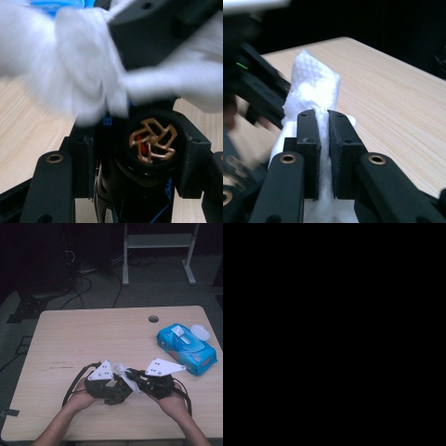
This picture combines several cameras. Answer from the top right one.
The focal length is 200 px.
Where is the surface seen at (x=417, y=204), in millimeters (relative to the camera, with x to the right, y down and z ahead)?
(20, 22, 53)

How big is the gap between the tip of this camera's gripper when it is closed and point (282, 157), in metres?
0.05

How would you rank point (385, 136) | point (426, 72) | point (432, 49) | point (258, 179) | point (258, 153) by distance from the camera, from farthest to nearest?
point (432, 49)
point (426, 72)
point (385, 136)
point (258, 153)
point (258, 179)

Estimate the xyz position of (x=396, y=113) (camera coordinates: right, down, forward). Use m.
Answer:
(0.110, 0.004, 0.392)

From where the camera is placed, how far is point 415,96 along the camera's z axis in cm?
44.7

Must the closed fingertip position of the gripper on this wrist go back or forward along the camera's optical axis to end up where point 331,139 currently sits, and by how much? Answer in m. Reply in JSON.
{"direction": "back", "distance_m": 0.023}

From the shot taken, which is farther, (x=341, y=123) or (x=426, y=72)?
(x=426, y=72)

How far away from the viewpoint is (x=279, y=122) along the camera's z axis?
0.508 feet

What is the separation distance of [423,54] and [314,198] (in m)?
1.68

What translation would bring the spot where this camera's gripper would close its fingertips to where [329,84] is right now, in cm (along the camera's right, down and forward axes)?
(0.7, -2.2, 0.8)

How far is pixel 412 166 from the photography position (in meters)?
0.30

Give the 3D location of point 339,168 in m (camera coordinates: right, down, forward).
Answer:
(0.002, 0.021, 0.075)

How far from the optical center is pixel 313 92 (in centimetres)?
11.5

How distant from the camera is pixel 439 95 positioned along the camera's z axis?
1.530 feet

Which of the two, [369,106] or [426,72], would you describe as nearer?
[369,106]

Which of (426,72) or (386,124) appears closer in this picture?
(386,124)

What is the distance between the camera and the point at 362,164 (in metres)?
0.07

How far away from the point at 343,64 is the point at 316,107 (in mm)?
440

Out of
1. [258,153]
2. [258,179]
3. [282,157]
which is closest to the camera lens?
[282,157]

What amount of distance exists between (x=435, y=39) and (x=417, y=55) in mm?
140

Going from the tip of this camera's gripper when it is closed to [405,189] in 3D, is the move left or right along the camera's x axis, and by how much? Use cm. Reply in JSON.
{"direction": "right", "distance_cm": 2.9}

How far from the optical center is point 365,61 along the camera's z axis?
55.8 cm

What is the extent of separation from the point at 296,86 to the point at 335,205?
72mm

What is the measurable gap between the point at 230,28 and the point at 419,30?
1.61 metres

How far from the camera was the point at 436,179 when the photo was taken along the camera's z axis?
0.951ft

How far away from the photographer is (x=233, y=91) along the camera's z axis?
0.437 feet
